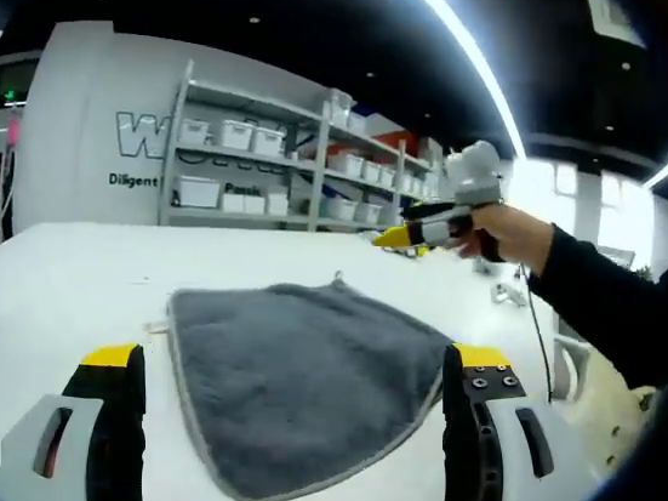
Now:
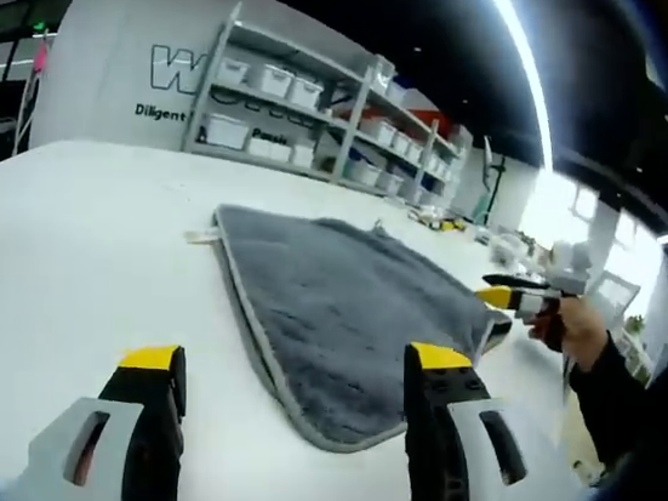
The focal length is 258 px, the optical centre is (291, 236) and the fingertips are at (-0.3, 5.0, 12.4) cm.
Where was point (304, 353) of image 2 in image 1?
[224, 432]
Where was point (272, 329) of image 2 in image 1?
[202, 412]
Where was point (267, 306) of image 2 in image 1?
[200, 391]
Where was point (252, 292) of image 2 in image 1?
[190, 380]
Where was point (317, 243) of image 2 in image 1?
[262, 315]
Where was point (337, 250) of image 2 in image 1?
[282, 319]
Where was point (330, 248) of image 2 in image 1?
[275, 318]
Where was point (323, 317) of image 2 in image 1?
[250, 396]
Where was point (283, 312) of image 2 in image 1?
[213, 396]
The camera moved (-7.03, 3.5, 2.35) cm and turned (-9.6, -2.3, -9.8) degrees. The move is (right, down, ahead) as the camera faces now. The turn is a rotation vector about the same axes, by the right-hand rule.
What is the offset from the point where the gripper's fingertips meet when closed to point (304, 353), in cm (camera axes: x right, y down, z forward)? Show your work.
Same point in image 1: (224, 432)
Lens distortion: too large to triangulate
Estimated depth ≈ 14.4 cm
Right of the camera ≈ 0.8 cm
Down from the camera ≈ 7.1 cm
From the fingertips = (right, down, depth) - fingertips = (0.8, 7.1, 14.4) - (-0.3, 5.0, 12.4) = (1.1, 2.1, 2.0) cm
Between the fingers? no
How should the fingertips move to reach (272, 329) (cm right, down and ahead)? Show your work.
Same point in image 1: (202, 412)
Lens distortion: too large to triangulate
Estimated depth ≈ 15.9 cm
Right of the camera ≈ -1.3 cm
Down from the camera ≈ 6.0 cm
From the fingertips = (right, down, depth) - fingertips = (-1.3, 6.0, 15.9) - (-0.3, 5.0, 12.4) = (-1.0, 1.0, 3.5) cm
Between the fingers? no
